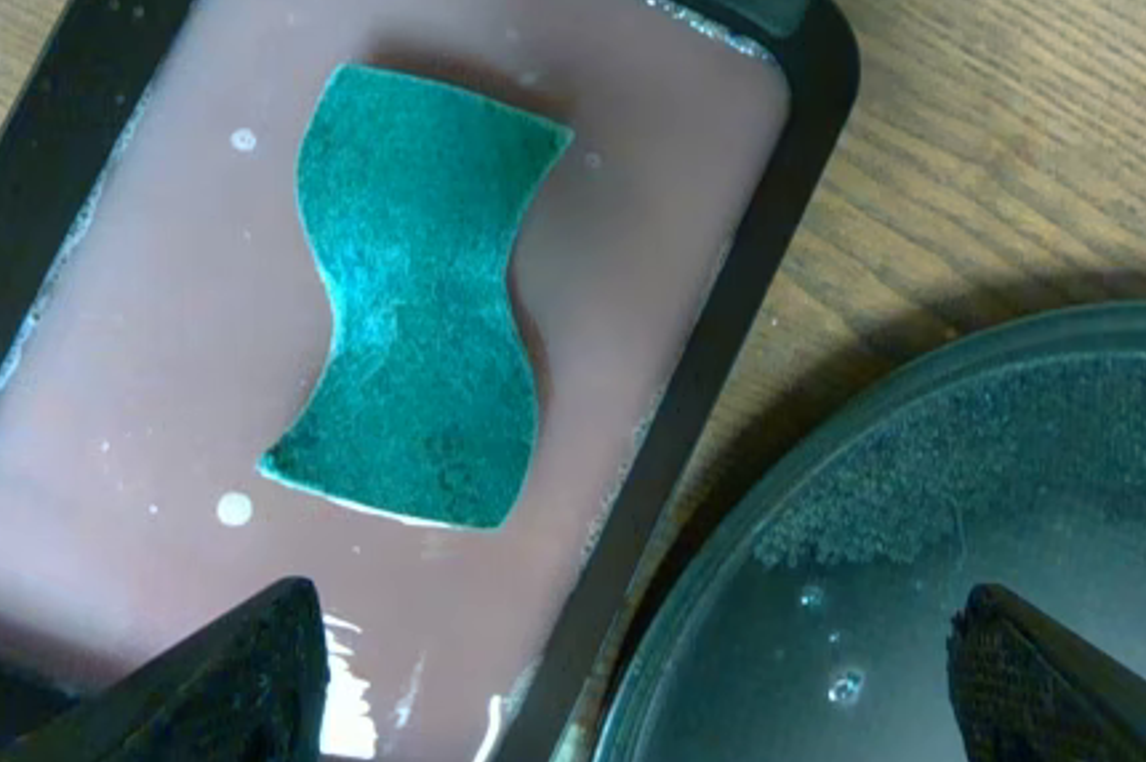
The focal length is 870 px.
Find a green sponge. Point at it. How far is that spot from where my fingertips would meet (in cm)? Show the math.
Where the fingertips would meet: pixel (633, 628), depth ≈ 9.5 cm
Green sponge: pixel (425, 161), depth ≈ 22.6 cm
Forward = object depth - fingertip depth = 22.6 - 9.5 = 13.1 cm
Right of the fingertips ≈ -5.6 cm
Down from the fingertips ≈ -7.6 cm
Straight-line distance = √(forward² + right² + down²) = √(13.1² + (-5.6)² + (-7.6)²) = 16.1 cm
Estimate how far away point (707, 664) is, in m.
0.264
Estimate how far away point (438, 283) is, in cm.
22.7
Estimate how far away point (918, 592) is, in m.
0.275
